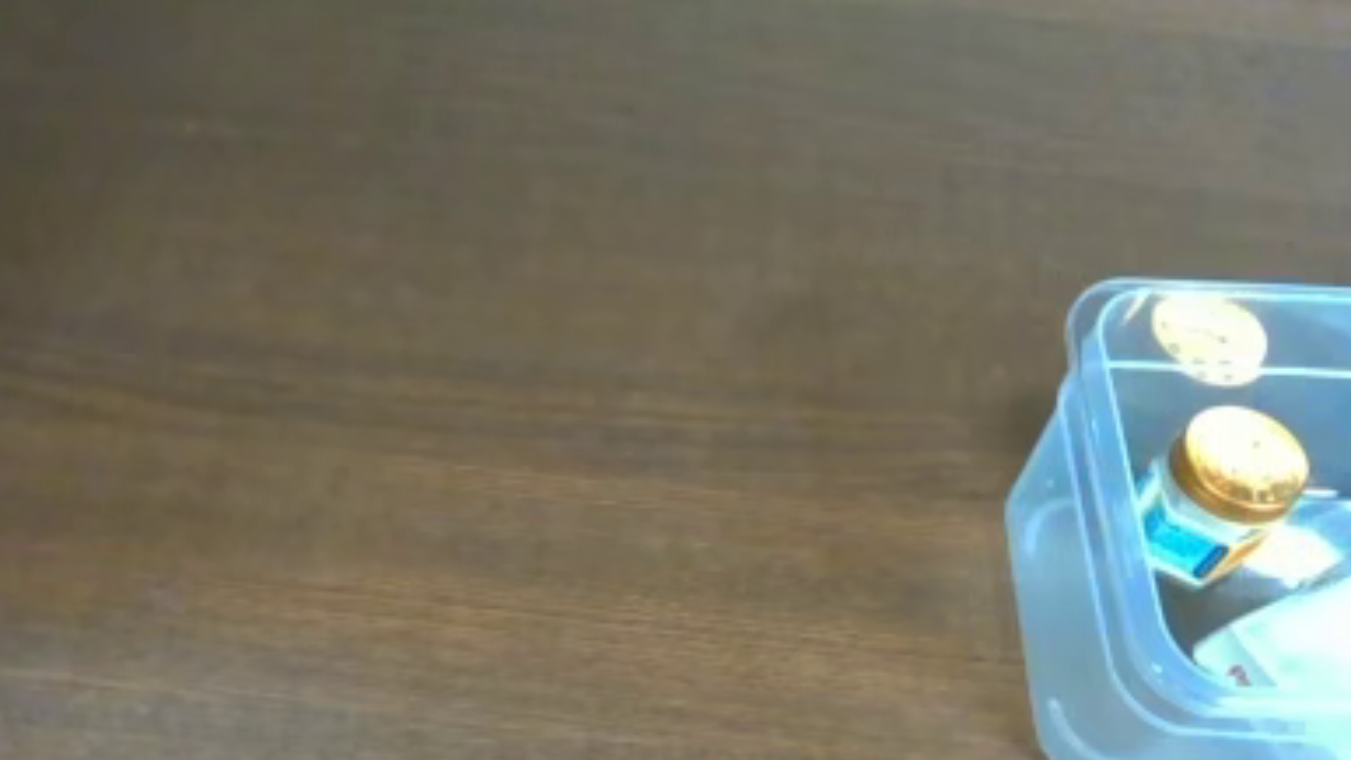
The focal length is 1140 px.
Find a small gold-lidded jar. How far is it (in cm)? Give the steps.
Pixel: (1219, 488)
Opposite edges: (1166, 451), (1264, 535)
Apparent span = sqrt((1264 - 1166)^2 + (535 - 451)^2) = 129 px
Actual span ≈ 3.9 cm
Depth = focal length * actual span / apparent span = 1140 * 3.9 / 129 = 34.5 cm
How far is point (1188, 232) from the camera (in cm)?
47.8
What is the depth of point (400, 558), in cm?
38.5
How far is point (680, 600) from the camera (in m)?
0.38
